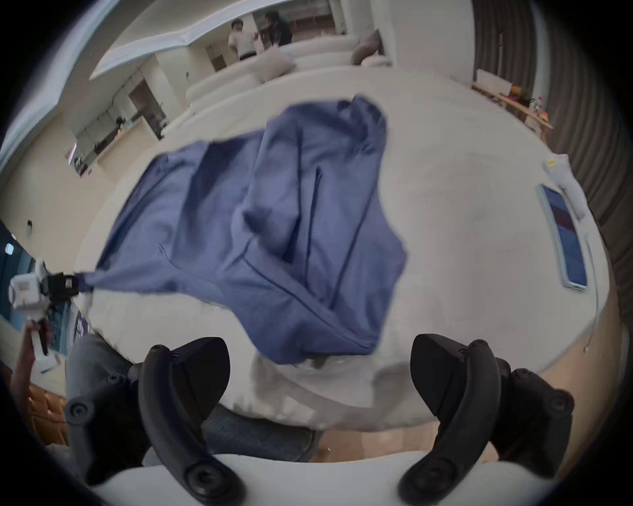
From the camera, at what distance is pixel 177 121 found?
1.58 m
